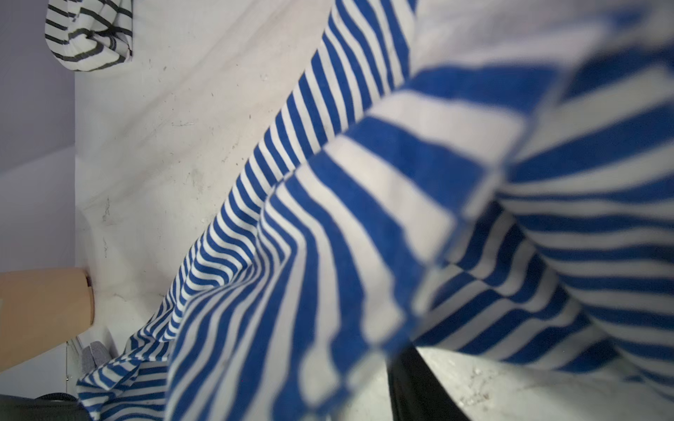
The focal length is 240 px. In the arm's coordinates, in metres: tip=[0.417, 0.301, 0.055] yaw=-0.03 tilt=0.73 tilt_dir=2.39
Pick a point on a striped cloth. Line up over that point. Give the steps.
Striped cloth: at (87, 27)
Going straight down, the gripper lands at: (367, 307)
Offset right in the picture: about -0.278 m
Offset up in the picture: about 0.215 m
Picture right, in the arm's axes = (cos(yaw), sin(yaw)) = (cos(-0.03), sin(-0.03)) = (1.000, -0.030)
Picture up, in the arm's axes = (-sin(yaw), cos(yaw)) = (0.030, 1.000)
Move = offset right * picture right + offset up * picture up = -0.278 * (1.000, -0.030) + 0.215 * (0.030, 1.000) = (-0.272, 0.223) m
Goal = tip + move = (0.417, 0.301) + (-0.272, 0.223) = (0.145, 0.524) m
Length of the move = sqrt((-0.272)^2 + 0.223^2) = 0.352 m
Already lined up (within 0.02 m)? 0.352 >= 0.02, so no
